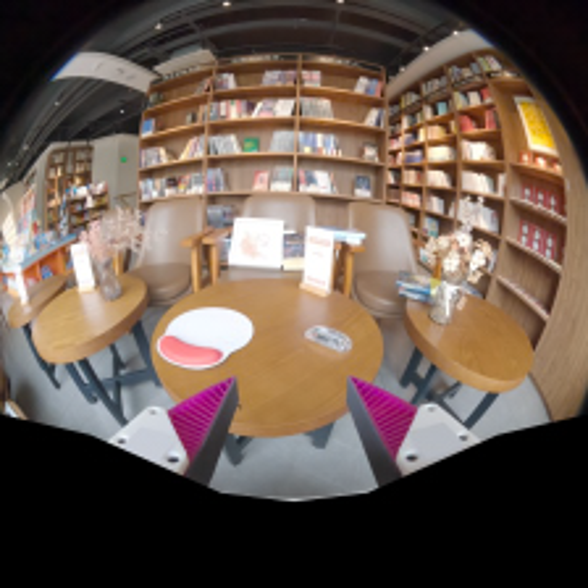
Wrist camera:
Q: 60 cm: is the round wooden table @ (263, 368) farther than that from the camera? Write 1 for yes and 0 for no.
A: 0
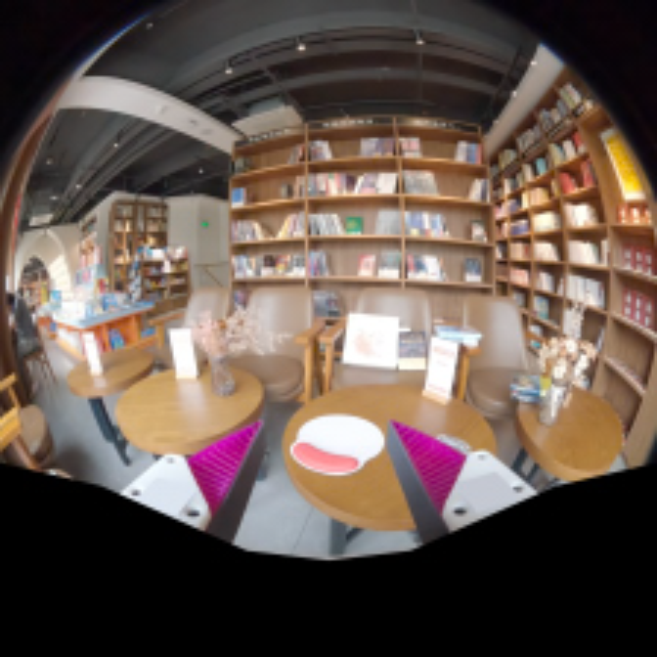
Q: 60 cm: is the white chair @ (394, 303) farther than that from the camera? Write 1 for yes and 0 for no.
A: 1
